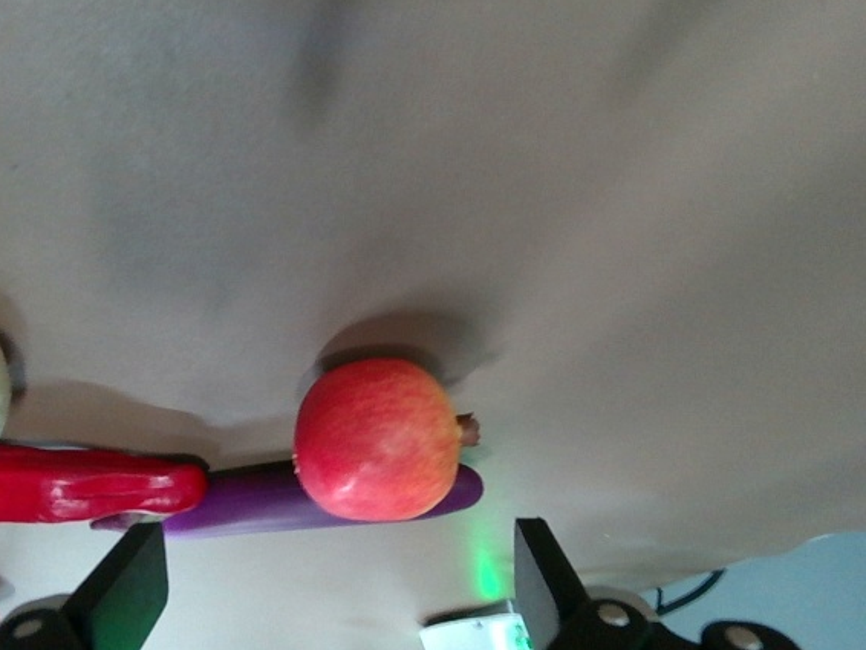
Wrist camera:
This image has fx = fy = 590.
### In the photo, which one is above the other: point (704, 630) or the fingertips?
the fingertips

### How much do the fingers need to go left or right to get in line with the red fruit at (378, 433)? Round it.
right by 1 cm

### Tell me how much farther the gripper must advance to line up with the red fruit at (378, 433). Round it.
approx. 9 cm

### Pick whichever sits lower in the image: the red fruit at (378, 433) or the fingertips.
the fingertips

